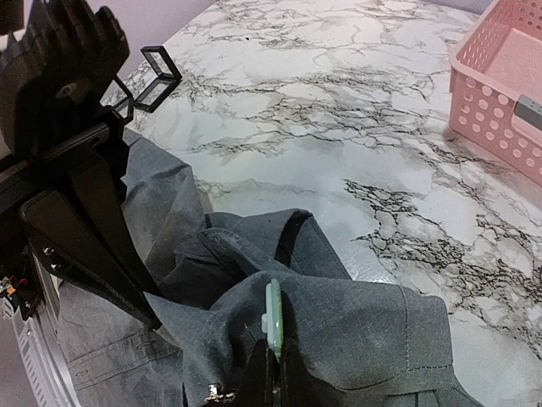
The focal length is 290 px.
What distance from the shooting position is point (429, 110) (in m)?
0.259

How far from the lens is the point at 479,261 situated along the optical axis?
0.593 ft

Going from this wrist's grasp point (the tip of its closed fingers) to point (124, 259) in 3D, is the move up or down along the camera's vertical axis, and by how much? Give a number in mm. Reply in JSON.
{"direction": "up", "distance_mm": 28}

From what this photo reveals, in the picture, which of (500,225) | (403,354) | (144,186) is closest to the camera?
(403,354)

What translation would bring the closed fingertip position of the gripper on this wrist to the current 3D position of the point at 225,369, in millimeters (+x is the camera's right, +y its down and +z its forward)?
(-20, 14, 8)

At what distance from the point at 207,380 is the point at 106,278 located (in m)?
0.059

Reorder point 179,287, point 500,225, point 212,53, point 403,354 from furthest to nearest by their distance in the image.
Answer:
point 212,53, point 500,225, point 179,287, point 403,354

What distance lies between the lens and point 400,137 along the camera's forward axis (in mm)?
256

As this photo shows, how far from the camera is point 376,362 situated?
0.117 metres

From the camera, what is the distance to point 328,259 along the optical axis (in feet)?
0.726

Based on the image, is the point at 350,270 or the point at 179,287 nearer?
the point at 179,287

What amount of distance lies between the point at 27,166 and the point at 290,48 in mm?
384

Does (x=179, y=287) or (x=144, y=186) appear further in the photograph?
(x=144, y=186)

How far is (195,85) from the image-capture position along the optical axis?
419 millimetres

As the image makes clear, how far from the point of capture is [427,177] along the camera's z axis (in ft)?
0.748

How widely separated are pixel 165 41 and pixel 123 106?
271 millimetres

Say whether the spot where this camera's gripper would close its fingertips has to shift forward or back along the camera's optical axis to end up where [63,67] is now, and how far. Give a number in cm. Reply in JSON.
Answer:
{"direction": "back", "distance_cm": 4.2}

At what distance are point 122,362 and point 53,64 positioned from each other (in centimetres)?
24.9

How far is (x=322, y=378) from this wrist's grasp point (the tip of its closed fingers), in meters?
0.044

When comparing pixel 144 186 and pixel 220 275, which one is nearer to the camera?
pixel 220 275

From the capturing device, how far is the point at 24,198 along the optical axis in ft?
0.285

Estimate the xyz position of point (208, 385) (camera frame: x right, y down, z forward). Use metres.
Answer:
(-0.025, 0.073, 0.098)

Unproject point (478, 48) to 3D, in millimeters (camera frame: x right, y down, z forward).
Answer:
(203, -152, 207)

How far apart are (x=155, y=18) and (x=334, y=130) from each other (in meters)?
0.574

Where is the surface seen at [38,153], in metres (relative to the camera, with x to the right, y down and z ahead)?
(-0.103, -0.021, 0.097)

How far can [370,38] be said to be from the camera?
1.128 ft

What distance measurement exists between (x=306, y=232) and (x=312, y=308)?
116 millimetres
